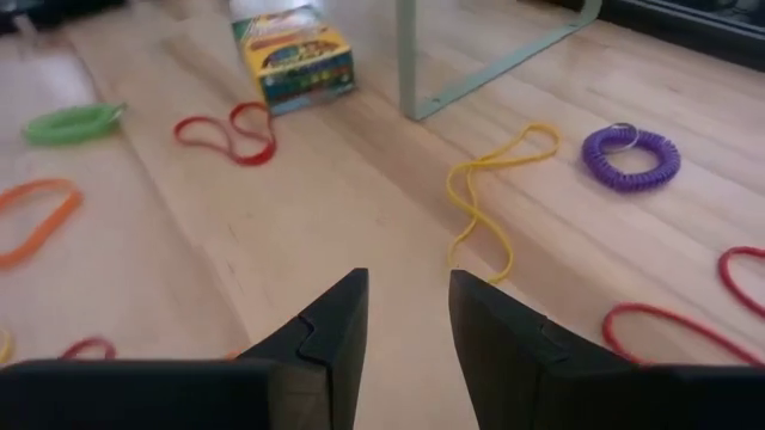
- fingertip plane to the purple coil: 14.0 centimetres.
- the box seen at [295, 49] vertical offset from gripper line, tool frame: Up by 7.2 centimetres.
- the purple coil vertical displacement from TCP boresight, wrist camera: Up by 2.0 centimetres.
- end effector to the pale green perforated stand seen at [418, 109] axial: 18.6 centimetres.
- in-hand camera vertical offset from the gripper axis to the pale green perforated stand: Up by 3.1 centimetres.
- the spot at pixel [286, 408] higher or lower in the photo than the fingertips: Lower.
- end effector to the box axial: 21.8 centimetres.
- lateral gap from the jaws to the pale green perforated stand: Right by 1.7 centimetres.
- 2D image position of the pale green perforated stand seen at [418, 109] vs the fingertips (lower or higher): Higher.
